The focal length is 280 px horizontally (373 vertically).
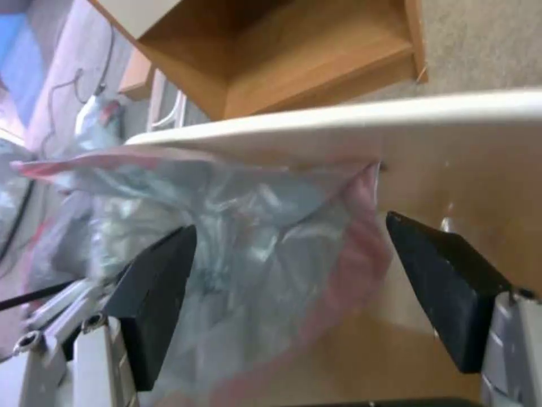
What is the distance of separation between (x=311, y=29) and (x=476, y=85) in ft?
0.914

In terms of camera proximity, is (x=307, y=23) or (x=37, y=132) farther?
(x=37, y=132)

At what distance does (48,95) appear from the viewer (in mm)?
1690

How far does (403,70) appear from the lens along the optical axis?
45.4cm

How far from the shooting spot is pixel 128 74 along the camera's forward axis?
100.4cm

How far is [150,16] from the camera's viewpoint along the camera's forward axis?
0.415m

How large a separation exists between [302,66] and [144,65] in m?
0.699

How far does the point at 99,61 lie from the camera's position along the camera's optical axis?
133.8 cm

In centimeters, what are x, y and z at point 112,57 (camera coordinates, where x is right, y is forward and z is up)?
(-72.9, 124.7, 50.2)

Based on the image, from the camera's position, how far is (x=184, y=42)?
521 mm

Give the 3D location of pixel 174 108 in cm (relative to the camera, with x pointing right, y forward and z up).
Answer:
(-29.5, 83.2, 21.8)

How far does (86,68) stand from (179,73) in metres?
1.282

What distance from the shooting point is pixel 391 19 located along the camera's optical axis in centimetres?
42.6

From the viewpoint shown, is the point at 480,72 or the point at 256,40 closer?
the point at 480,72

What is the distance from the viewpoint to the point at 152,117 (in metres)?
0.895

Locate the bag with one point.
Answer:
(243, 265)

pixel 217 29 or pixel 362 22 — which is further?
pixel 217 29

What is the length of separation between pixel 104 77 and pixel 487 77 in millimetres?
1409
